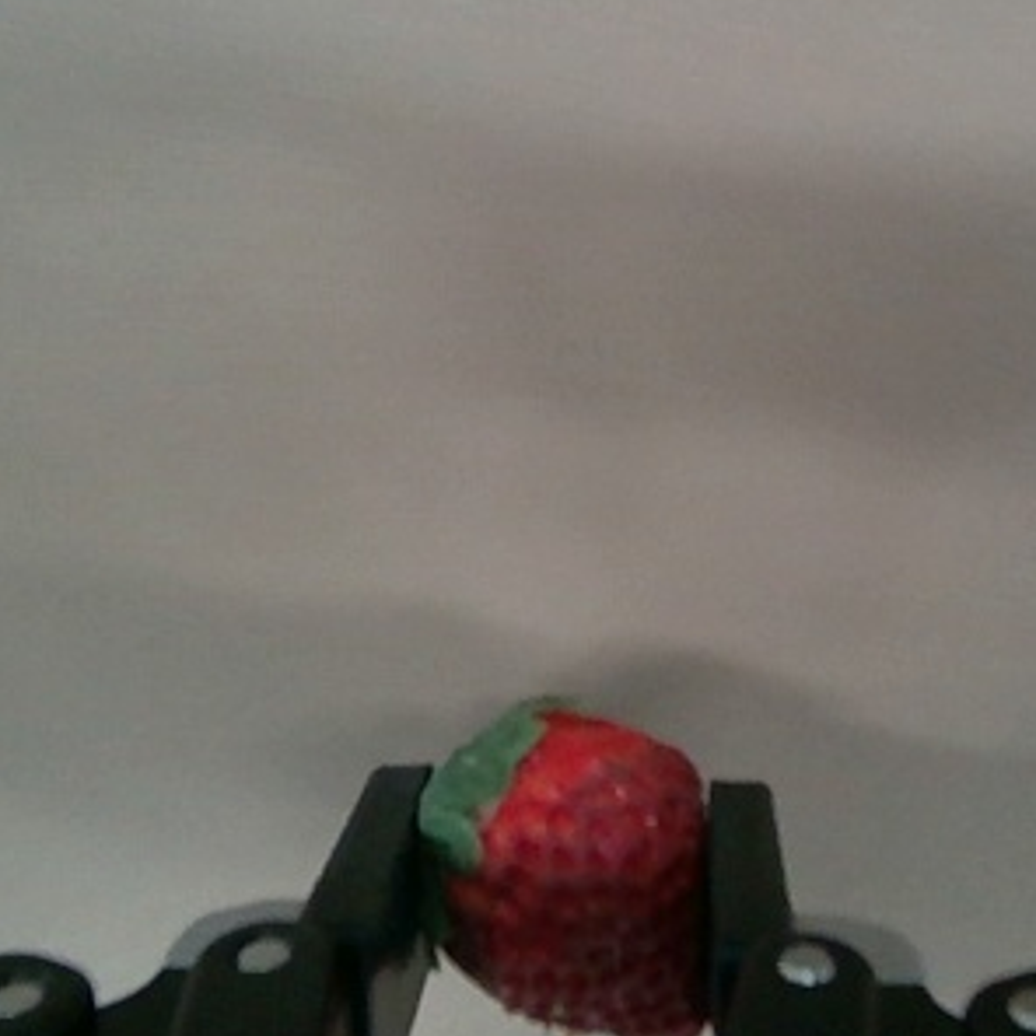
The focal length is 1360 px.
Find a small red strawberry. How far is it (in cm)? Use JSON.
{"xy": [561, 820], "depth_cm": 13.9}
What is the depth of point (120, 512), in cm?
17.4
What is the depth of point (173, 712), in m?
0.183
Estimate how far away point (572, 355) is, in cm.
16.5
